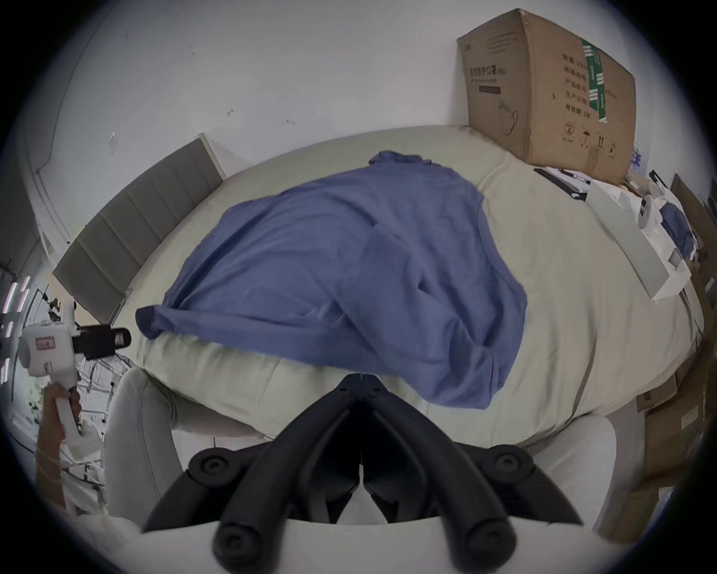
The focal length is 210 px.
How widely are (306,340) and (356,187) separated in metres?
0.33

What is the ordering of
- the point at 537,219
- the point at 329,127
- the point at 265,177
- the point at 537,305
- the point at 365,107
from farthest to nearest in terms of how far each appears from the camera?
the point at 329,127, the point at 365,107, the point at 265,177, the point at 537,219, the point at 537,305

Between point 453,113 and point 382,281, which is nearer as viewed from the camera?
point 382,281

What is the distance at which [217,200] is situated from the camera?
2.442 feet

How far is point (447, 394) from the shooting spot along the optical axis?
0.15 metres

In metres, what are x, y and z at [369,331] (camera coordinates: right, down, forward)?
(0.011, 0.042, 0.201)

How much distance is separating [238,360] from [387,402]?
8.70 inches

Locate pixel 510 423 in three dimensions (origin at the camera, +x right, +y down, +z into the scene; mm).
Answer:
(132, 118, 128)

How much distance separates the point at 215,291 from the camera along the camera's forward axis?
1.012 feet

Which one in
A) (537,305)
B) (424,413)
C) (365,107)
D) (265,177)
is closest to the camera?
(424,413)

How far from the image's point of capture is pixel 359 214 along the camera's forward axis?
1.135 feet

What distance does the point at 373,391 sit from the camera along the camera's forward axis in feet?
0.28

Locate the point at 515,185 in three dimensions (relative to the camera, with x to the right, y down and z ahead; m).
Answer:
(0.334, -0.215, 0.335)

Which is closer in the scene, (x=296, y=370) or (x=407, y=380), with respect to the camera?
(x=407, y=380)

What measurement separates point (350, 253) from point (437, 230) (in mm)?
130

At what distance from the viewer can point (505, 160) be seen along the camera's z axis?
428 millimetres

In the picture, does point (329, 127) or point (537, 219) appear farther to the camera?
point (329, 127)

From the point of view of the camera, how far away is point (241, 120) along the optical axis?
2.789 ft

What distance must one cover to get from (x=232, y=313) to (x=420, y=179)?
408 mm

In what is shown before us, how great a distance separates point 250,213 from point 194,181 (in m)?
0.87

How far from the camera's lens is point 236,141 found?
95.1 centimetres

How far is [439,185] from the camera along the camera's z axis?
1.168ft

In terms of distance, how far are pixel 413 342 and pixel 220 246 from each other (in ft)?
1.41
